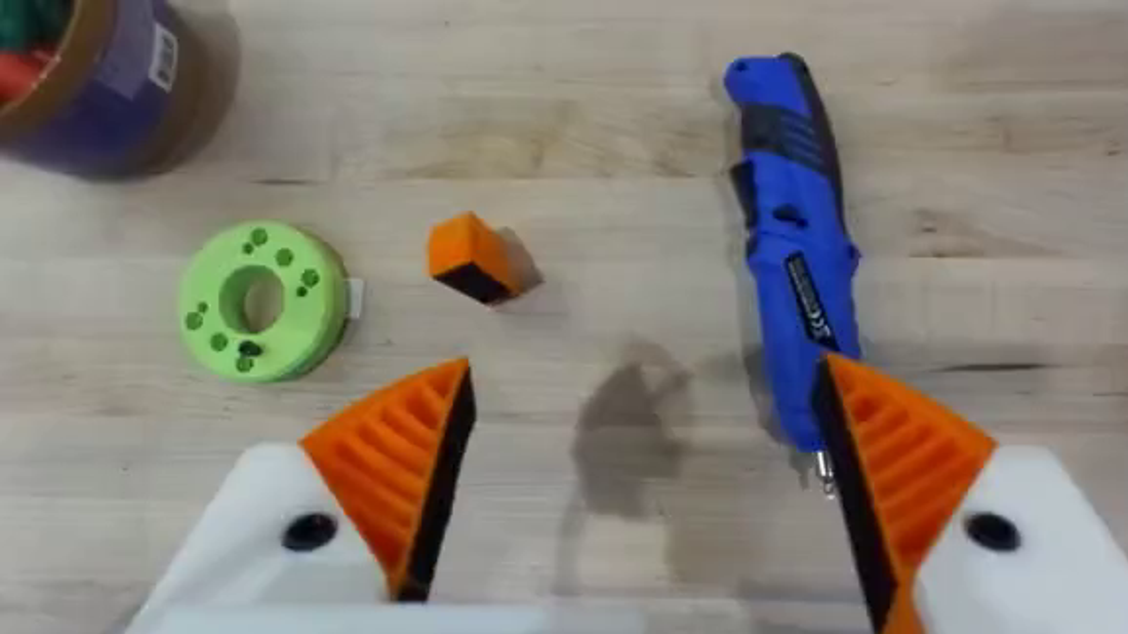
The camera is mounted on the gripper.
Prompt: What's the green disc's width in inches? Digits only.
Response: 3.6

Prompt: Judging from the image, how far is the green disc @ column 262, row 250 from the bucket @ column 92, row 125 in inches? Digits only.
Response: 3.8

